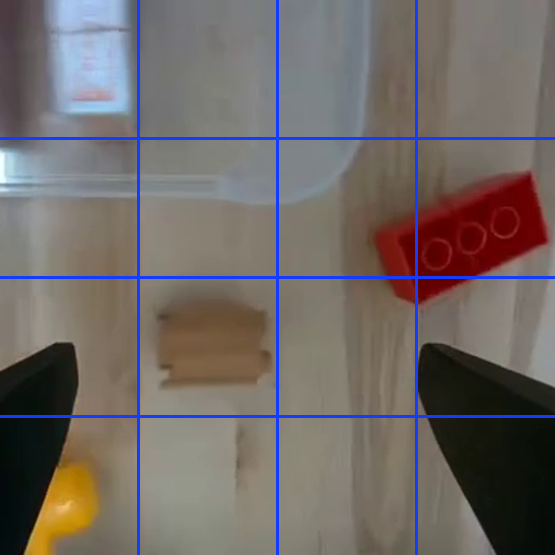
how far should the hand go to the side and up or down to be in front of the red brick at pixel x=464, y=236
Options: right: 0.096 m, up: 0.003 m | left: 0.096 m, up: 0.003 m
right: 0.096 m, up: 0.003 m
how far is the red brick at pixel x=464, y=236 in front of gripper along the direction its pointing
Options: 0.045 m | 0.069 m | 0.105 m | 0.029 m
0.105 m
